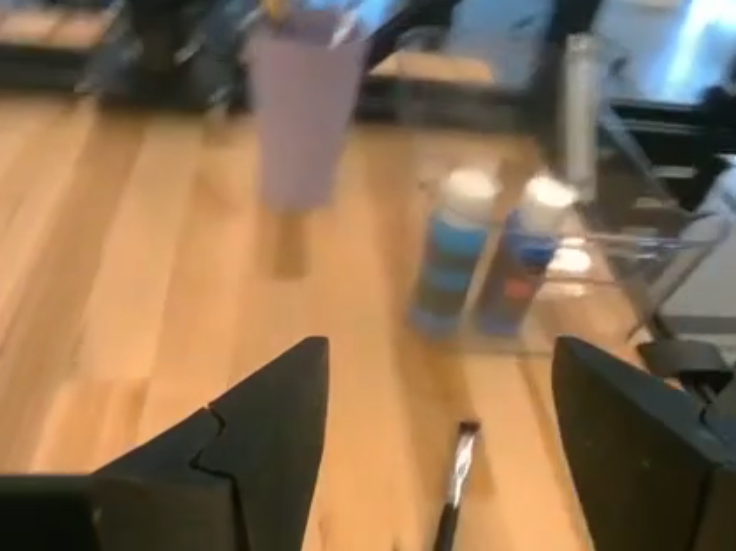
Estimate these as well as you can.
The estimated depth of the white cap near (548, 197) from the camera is 11.9 inches.
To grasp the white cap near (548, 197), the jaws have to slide right.
